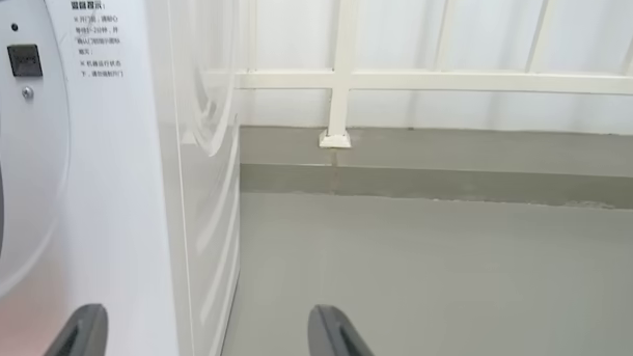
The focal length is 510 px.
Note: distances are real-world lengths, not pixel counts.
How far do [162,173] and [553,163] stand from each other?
100.4 cm

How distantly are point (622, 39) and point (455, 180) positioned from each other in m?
0.442

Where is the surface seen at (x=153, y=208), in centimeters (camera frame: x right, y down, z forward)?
(-11.8, 2.1, 35.4)

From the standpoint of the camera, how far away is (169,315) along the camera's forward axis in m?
0.396

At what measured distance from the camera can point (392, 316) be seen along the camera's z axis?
0.796 metres

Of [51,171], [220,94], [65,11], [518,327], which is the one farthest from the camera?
[518,327]

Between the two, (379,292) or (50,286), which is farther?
(379,292)

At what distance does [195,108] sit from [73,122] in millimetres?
127

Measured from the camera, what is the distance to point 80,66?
311 millimetres

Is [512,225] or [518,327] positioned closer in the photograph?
[518,327]

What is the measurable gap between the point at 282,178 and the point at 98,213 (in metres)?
0.765

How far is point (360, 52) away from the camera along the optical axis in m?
1.182

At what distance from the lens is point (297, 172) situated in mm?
1111

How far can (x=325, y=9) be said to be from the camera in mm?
1136

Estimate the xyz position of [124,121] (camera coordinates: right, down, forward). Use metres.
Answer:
(-0.128, -0.039, 0.327)

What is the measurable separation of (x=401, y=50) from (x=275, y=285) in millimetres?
617

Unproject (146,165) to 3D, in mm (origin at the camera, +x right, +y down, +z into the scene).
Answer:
(-117, -10, 340)

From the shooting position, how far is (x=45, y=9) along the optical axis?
0.311 m

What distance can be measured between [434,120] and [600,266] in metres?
0.490

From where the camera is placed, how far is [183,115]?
391mm

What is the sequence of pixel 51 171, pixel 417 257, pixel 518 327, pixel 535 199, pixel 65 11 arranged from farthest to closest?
1. pixel 535 199
2. pixel 417 257
3. pixel 518 327
4. pixel 51 171
5. pixel 65 11

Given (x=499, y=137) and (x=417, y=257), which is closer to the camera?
(x=417, y=257)

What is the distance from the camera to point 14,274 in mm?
383
